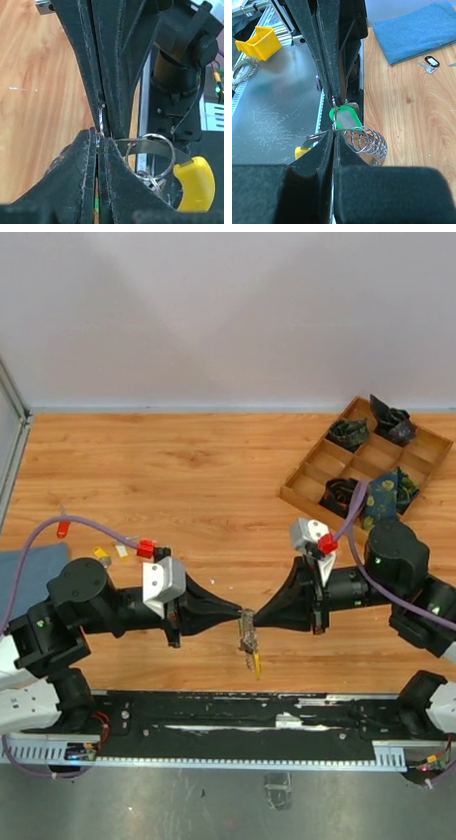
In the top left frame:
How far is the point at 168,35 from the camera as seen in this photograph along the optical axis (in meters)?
0.453

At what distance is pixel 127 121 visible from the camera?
0.578 feet

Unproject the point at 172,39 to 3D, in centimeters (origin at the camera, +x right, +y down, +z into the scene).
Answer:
(7.1, -8.5, 45.2)

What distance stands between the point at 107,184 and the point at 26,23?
1.911ft

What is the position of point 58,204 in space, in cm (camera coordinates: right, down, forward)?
(-1.1, 1.9, 8.1)

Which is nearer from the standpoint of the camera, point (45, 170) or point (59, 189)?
point (59, 189)

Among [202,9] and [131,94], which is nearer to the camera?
[131,94]

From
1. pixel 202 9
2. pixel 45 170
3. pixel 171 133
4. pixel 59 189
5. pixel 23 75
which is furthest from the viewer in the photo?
pixel 23 75

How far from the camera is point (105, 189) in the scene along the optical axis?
91 millimetres

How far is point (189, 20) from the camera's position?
442 millimetres

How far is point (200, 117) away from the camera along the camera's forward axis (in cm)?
53.3

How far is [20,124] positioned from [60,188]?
16.97 inches

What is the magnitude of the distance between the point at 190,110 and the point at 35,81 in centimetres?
22.3

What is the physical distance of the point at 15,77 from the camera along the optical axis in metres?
0.557

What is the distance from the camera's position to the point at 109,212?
7.6 centimetres

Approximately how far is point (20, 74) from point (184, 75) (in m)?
0.236

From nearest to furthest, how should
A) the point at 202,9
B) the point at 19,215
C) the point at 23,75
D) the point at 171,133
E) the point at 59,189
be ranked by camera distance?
the point at 19,215
the point at 59,189
the point at 202,9
the point at 171,133
the point at 23,75

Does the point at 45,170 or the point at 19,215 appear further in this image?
the point at 45,170

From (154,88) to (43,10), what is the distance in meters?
0.345

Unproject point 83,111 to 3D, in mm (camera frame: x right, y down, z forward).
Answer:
(-39, -1, 529)

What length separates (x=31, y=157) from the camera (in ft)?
1.565

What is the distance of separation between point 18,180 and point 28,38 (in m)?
0.253

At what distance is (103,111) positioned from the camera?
0.555ft
